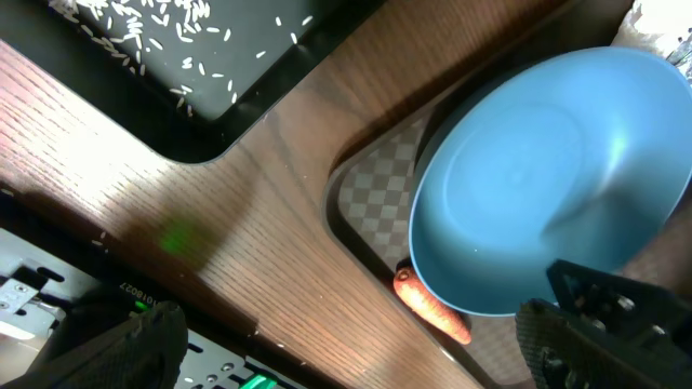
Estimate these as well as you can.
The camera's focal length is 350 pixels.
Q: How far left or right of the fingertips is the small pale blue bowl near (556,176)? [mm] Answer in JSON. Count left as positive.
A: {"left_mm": -163}
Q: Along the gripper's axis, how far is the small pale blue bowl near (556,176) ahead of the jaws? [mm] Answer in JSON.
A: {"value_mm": 181}
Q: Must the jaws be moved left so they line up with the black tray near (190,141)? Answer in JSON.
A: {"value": true}
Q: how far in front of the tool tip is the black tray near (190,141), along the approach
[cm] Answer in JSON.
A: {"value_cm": 11.9}
